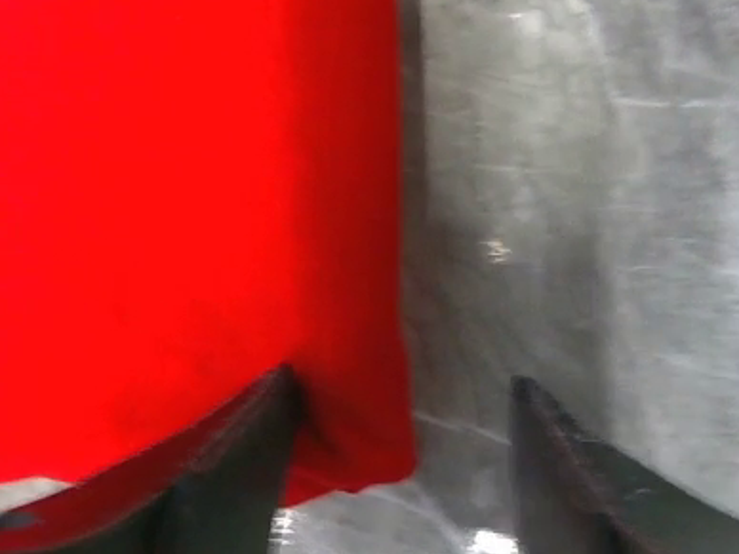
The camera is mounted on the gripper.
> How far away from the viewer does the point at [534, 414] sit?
Estimated at 11.9 centimeters.
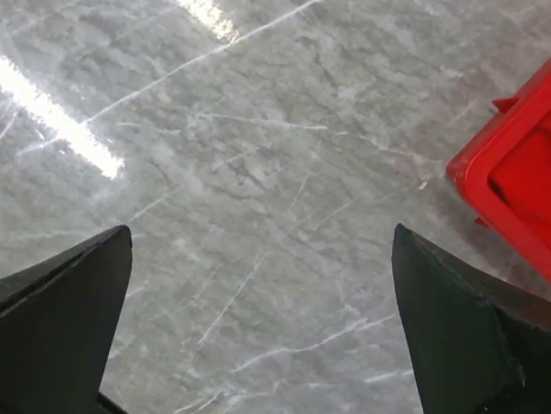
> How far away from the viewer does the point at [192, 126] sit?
Estimated at 33.3 centimeters.
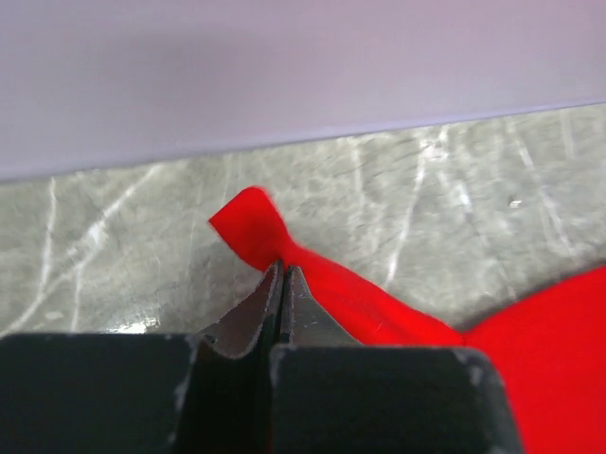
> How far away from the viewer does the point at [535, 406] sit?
Estimated at 32.6 centimeters.
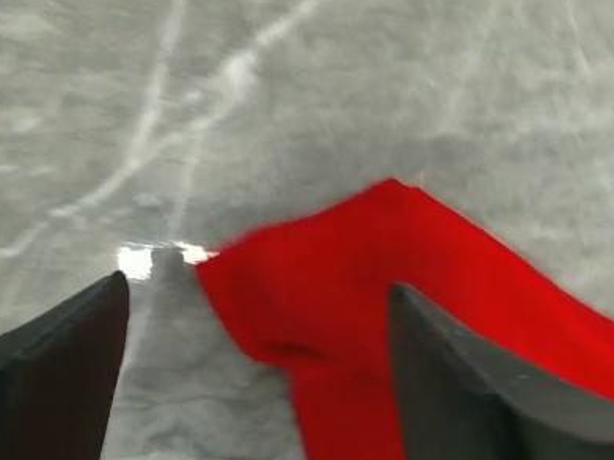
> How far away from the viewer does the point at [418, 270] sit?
Estimated at 22.1 centimeters.
